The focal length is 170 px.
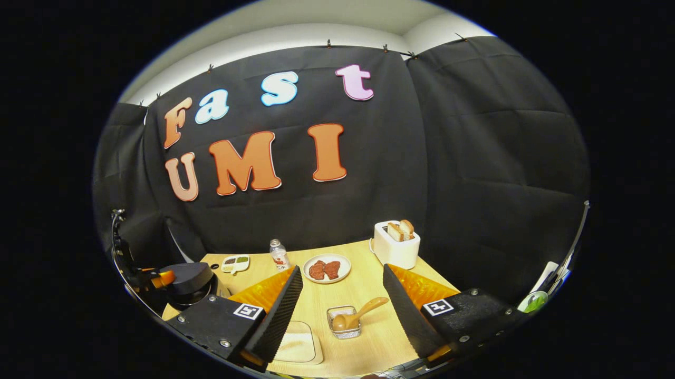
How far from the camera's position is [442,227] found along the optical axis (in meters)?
0.776

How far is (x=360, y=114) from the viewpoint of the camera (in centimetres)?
73.8

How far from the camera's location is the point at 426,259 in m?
0.880

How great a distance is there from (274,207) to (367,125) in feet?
2.118

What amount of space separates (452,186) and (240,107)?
3.782ft

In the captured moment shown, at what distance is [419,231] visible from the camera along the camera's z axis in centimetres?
92.9

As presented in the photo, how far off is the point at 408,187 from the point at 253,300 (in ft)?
2.928

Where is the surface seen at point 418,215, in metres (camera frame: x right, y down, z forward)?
(0.459, 0.154, 0.904)

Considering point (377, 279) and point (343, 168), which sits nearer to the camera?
point (377, 279)

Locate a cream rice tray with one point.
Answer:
[295, 345]

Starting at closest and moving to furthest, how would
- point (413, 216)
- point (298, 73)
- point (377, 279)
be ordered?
point (377, 279) → point (298, 73) → point (413, 216)

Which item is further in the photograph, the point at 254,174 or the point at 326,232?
the point at 326,232

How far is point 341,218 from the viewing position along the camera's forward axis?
32.83 inches

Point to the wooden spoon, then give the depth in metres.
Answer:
(364,310), 0.258 metres

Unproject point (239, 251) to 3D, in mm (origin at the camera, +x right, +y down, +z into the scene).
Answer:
(-598, 400, 810)

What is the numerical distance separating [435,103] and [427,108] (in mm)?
65

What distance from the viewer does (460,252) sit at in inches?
25.43

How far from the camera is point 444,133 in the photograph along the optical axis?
2.253 feet

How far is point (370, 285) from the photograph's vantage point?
0.501 metres

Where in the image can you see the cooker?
(190,279)

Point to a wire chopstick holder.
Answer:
[346,333]
